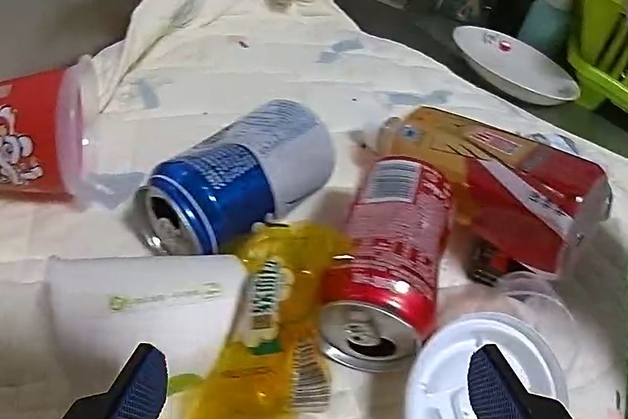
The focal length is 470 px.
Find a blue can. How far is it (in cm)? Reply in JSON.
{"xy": [247, 176], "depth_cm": 23.6}
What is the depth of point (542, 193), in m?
0.237
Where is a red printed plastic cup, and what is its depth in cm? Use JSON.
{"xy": [17, 134], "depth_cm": 21.5}
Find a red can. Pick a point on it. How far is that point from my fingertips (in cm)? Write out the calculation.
Where the fingertips would meet: at (316, 350), depth ≈ 13.1 cm
Red can: at (380, 297), depth ≈ 20.0 cm
Ahead = object depth - fingertip depth = 20.0 - 13.1 = 6.9 cm
Right of the fingertips ≈ 2.7 cm
Down from the fingertips ≈ -0.4 cm
Total distance = √(ahead² + right² + down²) = √(6.9² + 2.7² + (-0.4)²) = 7.4 cm
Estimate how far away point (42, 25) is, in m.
0.310
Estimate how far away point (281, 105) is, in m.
0.278
